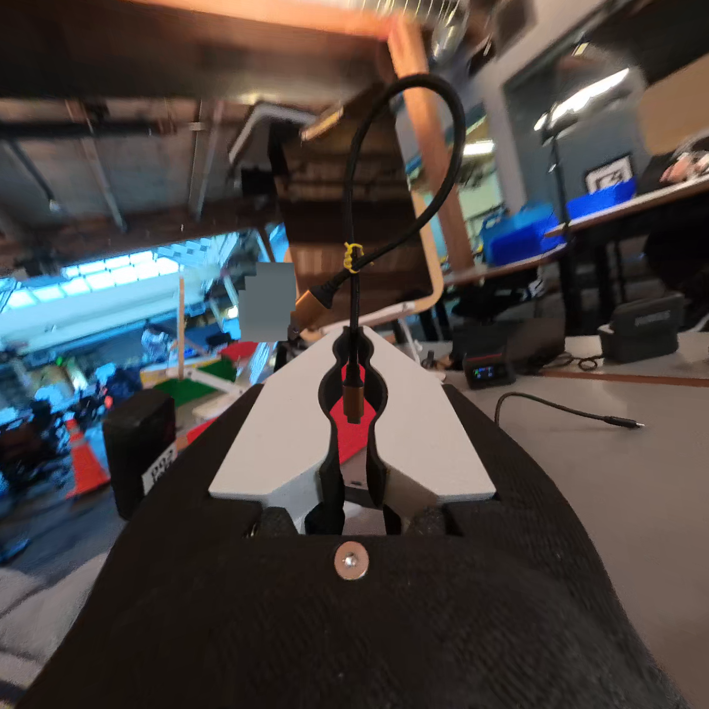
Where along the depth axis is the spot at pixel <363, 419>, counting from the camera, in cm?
45.1 centimetres
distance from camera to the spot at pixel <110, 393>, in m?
4.304 metres
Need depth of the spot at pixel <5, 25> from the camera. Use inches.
60.5 inches
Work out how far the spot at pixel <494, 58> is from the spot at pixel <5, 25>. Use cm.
391.7 centimetres
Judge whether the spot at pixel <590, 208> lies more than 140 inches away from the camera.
no
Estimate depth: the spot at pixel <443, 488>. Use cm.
6.5 centimetres
